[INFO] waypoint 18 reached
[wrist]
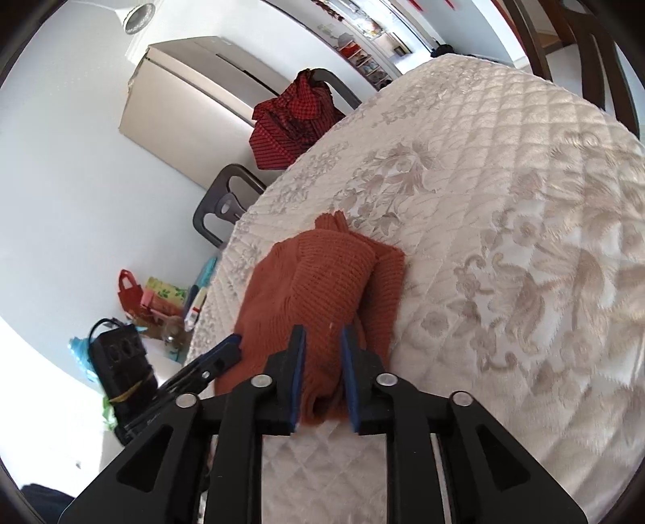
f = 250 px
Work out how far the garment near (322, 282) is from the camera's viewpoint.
approx. 17.2 cm
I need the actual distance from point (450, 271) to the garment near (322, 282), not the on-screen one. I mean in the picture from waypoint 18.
approx. 8.9 cm
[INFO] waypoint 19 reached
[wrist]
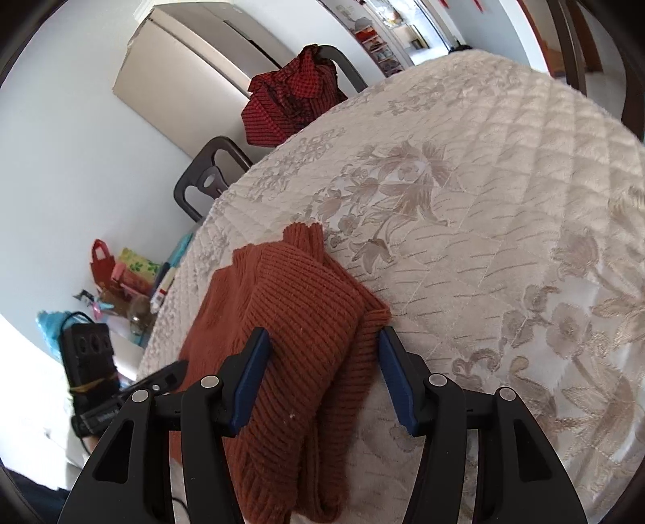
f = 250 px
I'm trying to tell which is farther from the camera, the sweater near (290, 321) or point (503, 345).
the sweater near (290, 321)
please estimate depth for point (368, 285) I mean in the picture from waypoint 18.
approx. 18.0 cm
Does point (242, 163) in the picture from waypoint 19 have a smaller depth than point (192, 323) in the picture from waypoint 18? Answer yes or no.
no
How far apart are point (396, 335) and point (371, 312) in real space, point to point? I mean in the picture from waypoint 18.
approx. 2.4 cm
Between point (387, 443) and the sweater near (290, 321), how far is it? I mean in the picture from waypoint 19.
approx. 8.1 cm
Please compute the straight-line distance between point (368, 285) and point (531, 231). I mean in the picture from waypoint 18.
approx. 12.3 cm
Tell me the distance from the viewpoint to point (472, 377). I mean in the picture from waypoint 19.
approx. 8.7 cm
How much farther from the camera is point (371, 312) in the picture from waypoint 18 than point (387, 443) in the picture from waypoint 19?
7.7 cm
